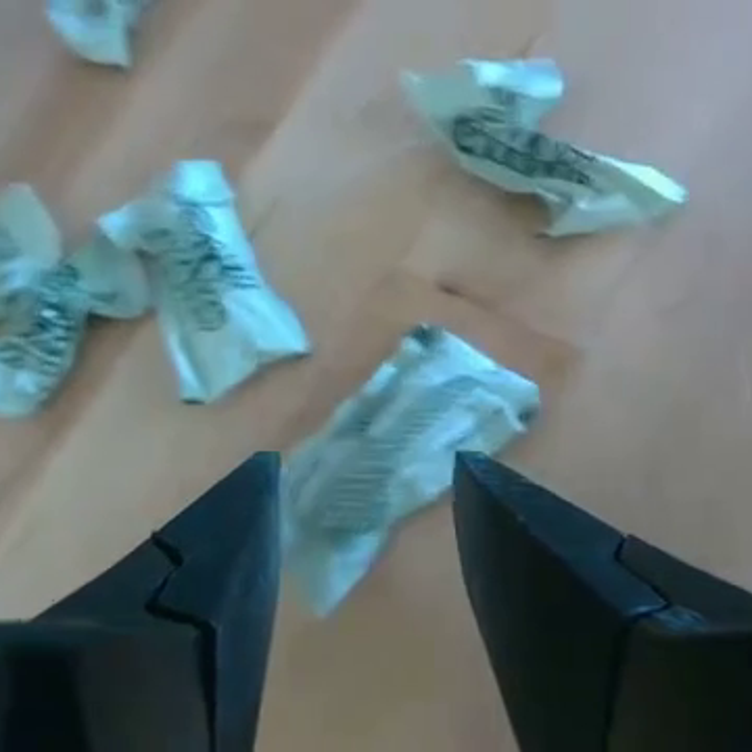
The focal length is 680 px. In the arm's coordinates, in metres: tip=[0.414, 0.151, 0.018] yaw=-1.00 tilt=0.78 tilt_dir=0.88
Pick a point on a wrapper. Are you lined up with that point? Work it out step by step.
Wrapper: pixel (443, 404)
Going straight down, the gripper lands at: (398, 504)
Offset right in the image ~ 0.009 m
Offset up in the image ~ 0.018 m
Image right, in the arm's axes = (cos(yaw), sin(yaw)) = (cos(-1.00), sin(-1.00)) = (0.540, -0.841)
Image up, in the arm's axes = (-sin(yaw), cos(yaw)) = (0.841, 0.540)
Move = offset right * image right + offset up * image up = 0.009 * (0.540, -0.841) + 0.018 * (0.841, 0.540) = (0.020, 0.002) m
Target = tip + move = (0.414, 0.151) + (0.020, 0.002) = (0.434, 0.153) m
Distance to move = sqrt(0.020**2 + 0.002**2) = 0.02010 m
Lined up (within 0.02 m)? 0.02010 >= 0.02, so no
